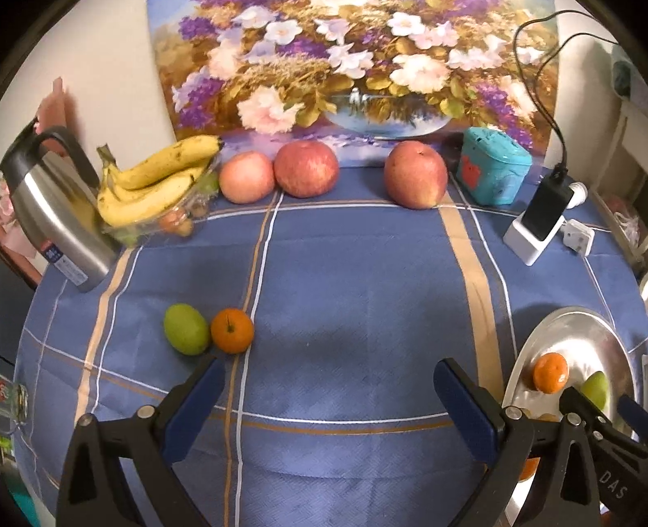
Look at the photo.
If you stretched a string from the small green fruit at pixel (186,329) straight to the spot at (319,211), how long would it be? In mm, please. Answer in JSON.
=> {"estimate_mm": 190}
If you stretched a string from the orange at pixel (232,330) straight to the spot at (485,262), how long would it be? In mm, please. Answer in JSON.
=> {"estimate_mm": 249}
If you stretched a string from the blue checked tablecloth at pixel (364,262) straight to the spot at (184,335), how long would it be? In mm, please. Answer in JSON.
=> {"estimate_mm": 175}
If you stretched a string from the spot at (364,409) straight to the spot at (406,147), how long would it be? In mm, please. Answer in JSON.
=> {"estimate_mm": 259}
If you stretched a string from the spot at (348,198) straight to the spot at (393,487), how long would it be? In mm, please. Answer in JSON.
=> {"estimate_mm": 297}
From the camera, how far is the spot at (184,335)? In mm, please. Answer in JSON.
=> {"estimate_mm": 180}
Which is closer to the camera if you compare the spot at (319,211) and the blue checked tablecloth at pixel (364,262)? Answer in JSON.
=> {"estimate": "blue checked tablecloth at pixel (364,262)"}
